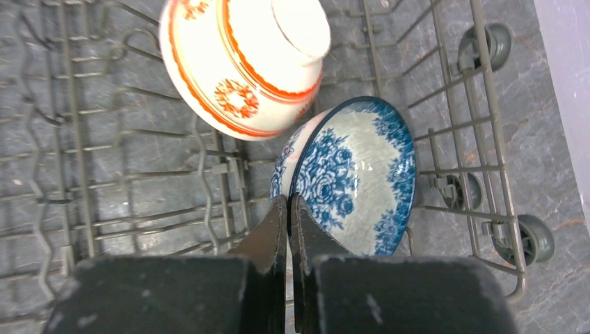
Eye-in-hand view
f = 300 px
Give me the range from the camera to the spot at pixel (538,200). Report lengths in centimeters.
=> 27.1
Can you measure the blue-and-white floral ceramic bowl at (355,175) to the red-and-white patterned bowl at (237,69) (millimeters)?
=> 98
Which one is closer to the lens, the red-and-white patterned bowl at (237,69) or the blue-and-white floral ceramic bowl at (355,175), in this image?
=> red-and-white patterned bowl
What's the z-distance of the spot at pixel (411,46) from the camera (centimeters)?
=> 26.7
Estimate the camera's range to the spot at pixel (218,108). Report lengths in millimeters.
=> 173
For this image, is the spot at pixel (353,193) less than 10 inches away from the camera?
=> Yes
